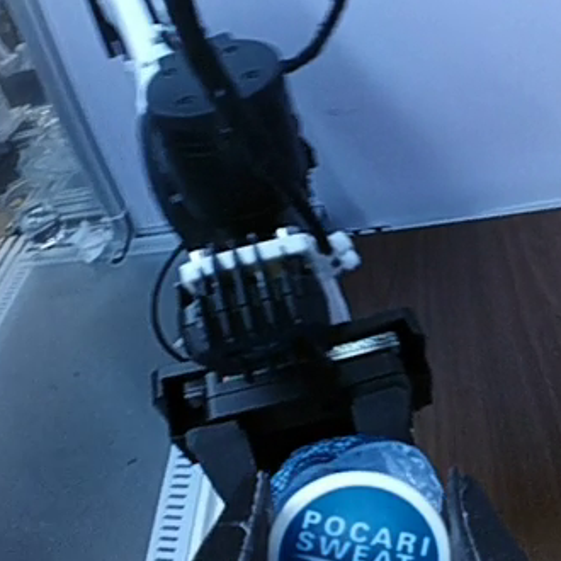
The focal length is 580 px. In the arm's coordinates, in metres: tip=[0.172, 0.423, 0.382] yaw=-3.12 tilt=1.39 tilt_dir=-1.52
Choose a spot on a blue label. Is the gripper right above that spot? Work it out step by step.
Blue label: at (359, 541)
Spot straight below the gripper: (355, 505)
Offset right in the picture ≈ 0.002 m
Offset up in the picture ≈ -0.009 m
Picture right, in the arm's axes = (cos(yaw), sin(yaw)) = (cos(-3.12), sin(-3.12)) = (-1.000, -0.022)
Picture up, in the arm's axes = (-sin(yaw), cos(yaw)) = (0.022, -1.000)
Move = offset right · picture right + offset up · picture up = 0.002 · (-1.000, -0.022) + (-0.009) · (0.022, -1.000) = (-0.002, 0.009) m
New position = tip + move = (0.172, 0.423) + (-0.002, 0.009) = (0.170, 0.432) m
Distance to move = √((-0.002)² + 0.009²) = 0.009 m
Lined up (within 0.02 m)? 0.009 < 0.02, so yes
